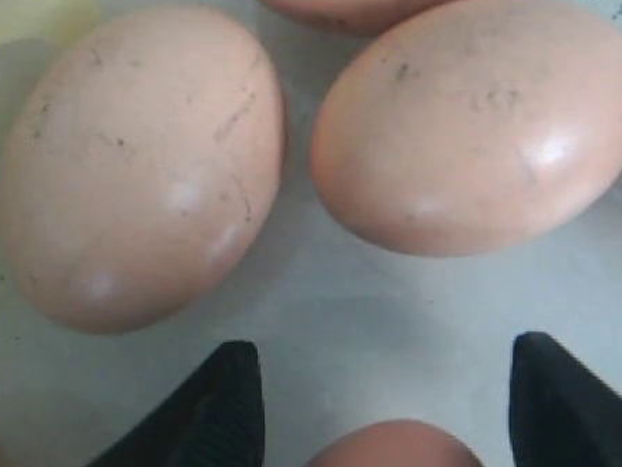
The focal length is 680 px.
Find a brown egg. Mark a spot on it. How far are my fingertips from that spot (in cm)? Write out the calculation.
Where the fingertips would meet: at (384, 388), depth ≈ 12.0 cm
Brown egg: at (481, 124), depth ≈ 9.9 cm
Ahead = object depth - fingertip depth = 9.9 - 12.0 = -2.1 cm
Right of the fingertips ≈ 1.4 cm
Down from the fingertips ≈ -4.4 cm
Distance = √(ahead² + right² + down²) = √((-2.1)² + 1.4² + (-4.4)²) = 5.1 cm
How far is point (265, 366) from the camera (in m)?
0.137
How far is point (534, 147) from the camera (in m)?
0.100
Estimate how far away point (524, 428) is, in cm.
11.0
